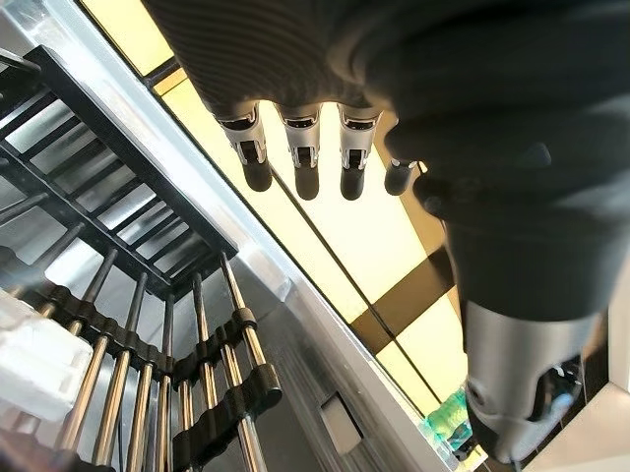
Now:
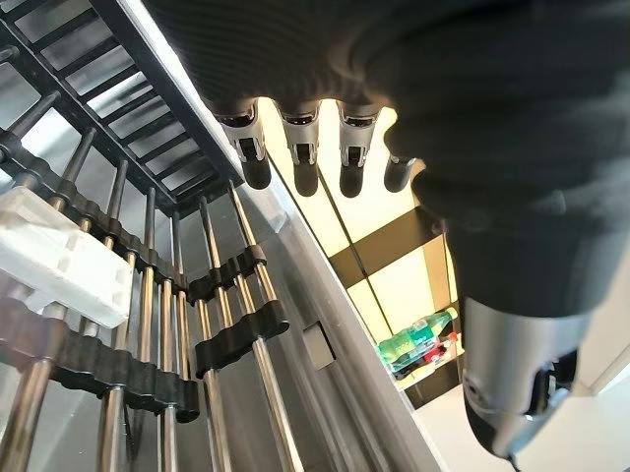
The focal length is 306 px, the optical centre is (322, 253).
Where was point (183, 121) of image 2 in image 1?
[169, 201]
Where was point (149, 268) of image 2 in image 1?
[125, 353]
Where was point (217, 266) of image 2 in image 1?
[204, 340]
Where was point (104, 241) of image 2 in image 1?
[70, 326]
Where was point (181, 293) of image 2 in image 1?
[166, 378]
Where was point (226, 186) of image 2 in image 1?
[219, 258]
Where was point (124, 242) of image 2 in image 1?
[96, 326]
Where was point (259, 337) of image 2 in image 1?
[246, 415]
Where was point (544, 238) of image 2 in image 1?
on the gripper
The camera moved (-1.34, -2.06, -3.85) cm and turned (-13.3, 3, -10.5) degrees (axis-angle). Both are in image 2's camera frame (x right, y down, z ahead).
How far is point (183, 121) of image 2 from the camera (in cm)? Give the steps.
Same point in image 1: (169, 201)
Lens distortion: small
With the camera's turn undone = (169, 201) rotated by (13.3, -3, 10.5) degrees = (155, 88)
Shift in y = 88 − 121 = -33 px
Pixels from centre = 88 − 253 = -165 px
Depth = (focal length × move down − pixels from centre × move ahead) ÷ shift = (306 × (-2.06) − (-165) × (-3.85)) ÷ (-33) = (-630.36 − 635.25) ÷ (-33) = -1265.61 ÷ (-33) = 38.4 cm
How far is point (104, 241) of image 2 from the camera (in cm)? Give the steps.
Same point in image 1: (70, 326)
Lens distortion: small
With the camera's turn undone = (70, 326) rotated by (13.3, -3, 10.5) degrees = (42, 206)
Shift in x = 42 − 104 = -62 px
Pixels from centre = 42 − 322 = -280 px
Depth = (focal length × move right − pixels from centre × move ahead) ÷ shift = (306 × (-1.34) − (-280) × (-3.85)) ÷ (-62) = (-410.04 − 1078) ÷ (-62) = -1488.04 ÷ (-62) = 24.0 cm
